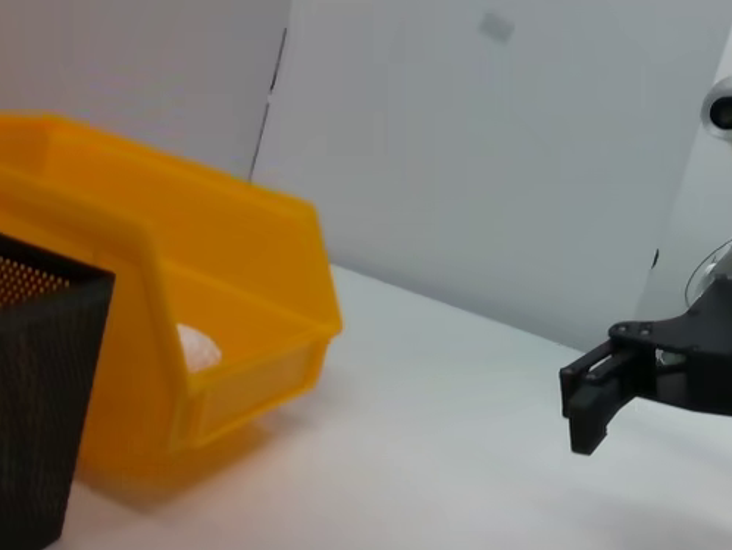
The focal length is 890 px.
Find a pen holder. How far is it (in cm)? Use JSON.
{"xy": [40, 387], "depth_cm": 30.1}
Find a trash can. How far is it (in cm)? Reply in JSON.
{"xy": [215, 302], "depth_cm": 49.9}
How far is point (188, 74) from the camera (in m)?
0.72
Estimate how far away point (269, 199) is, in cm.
49.1
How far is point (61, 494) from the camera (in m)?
0.34
